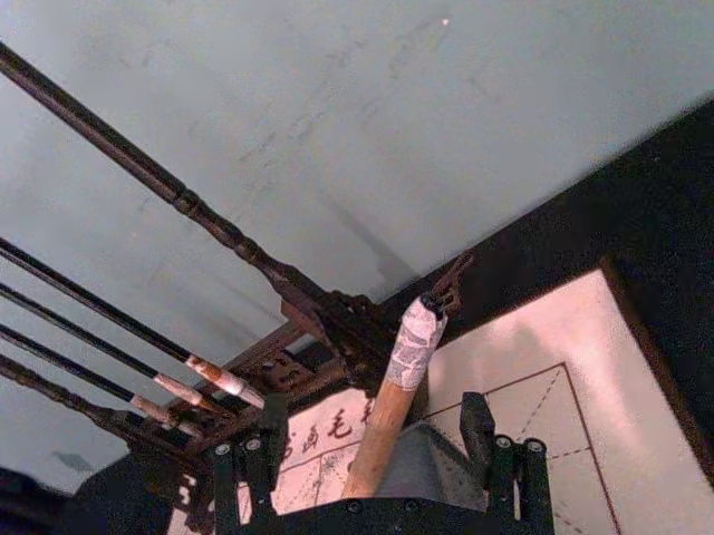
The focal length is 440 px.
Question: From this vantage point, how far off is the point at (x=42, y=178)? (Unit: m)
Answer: 0.377 metres.

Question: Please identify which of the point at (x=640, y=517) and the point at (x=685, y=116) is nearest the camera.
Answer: The point at (x=640, y=517).

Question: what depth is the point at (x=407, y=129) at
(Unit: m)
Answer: 0.322 metres.

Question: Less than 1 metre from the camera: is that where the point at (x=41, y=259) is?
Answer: Yep.

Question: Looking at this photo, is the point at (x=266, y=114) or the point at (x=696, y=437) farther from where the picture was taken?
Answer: The point at (x=266, y=114).

